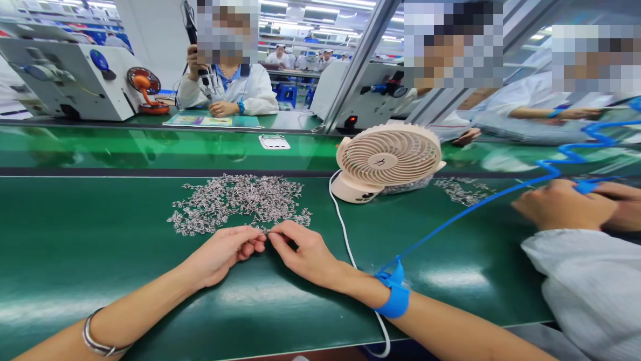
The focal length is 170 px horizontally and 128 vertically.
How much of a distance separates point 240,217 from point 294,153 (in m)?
0.94

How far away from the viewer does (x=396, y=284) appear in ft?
0.77

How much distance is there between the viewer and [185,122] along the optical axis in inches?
22.62

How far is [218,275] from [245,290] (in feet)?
0.16

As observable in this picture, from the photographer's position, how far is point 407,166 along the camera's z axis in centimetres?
33.1

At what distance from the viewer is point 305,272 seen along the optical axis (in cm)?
20.2

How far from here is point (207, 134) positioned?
78.8cm

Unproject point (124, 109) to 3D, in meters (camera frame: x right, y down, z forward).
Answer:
(-0.687, -0.354, 0.448)

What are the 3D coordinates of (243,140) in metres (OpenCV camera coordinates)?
(-0.522, -0.372, 1.124)

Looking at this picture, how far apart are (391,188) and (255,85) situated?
863 mm

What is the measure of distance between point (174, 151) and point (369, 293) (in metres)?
1.05

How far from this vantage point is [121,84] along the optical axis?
431 mm

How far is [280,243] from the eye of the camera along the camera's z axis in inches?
8.65

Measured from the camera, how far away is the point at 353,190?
388 mm

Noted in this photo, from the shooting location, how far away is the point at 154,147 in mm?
644

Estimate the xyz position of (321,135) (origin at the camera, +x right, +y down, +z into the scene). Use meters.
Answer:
(-0.006, -0.246, 0.766)
